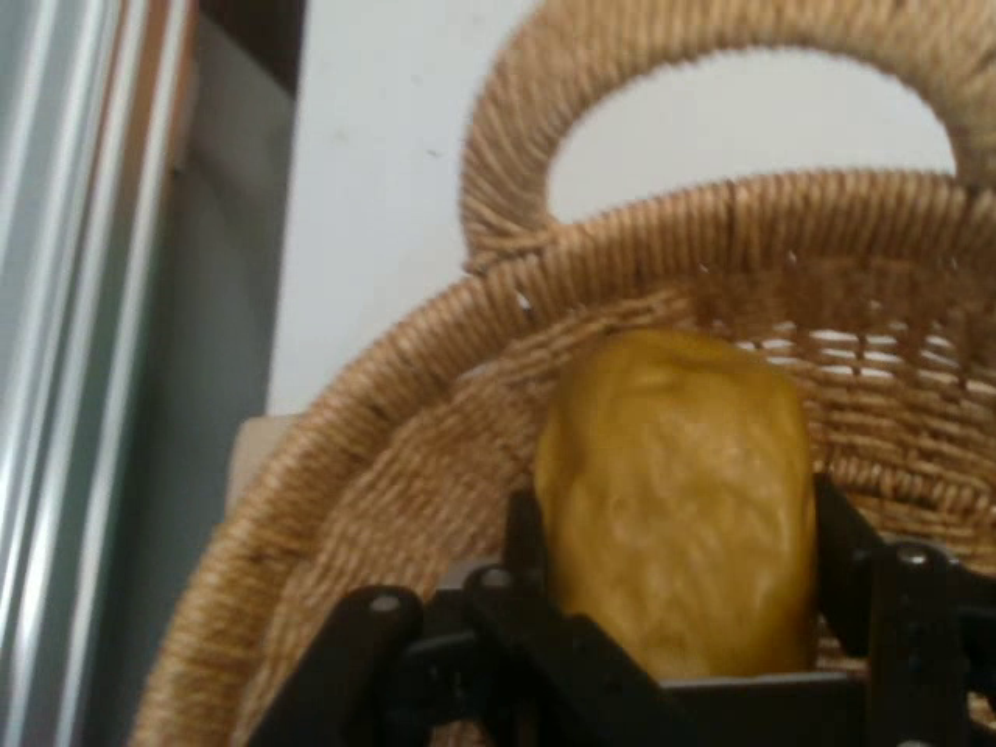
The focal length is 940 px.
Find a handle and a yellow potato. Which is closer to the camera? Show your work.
Handle: pixel (701, 94), depth ≈ 29.3 cm
Yellow potato: pixel (677, 498), depth ≈ 15.8 cm
Comparison: 15.8 < 29.3
Answer: yellow potato
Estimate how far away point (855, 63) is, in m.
0.15
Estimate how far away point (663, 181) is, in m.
0.29
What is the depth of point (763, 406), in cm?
16.7
